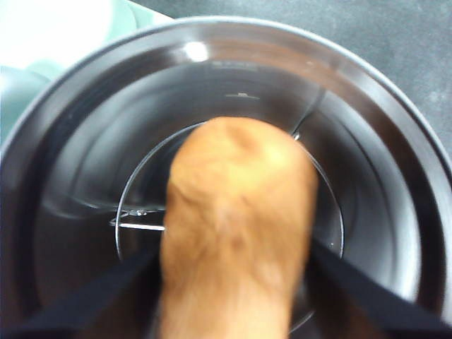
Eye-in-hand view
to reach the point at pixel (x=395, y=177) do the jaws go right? Yes
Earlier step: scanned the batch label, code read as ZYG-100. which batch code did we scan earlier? ZYG-100
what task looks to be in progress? It looks like an item is being placed into or lifted out of a container.
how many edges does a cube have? 12 edges
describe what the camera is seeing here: A blurry orange-brown object is close to the camera over a shiny round metal container on a grey surface, with something pale green at the upper left.
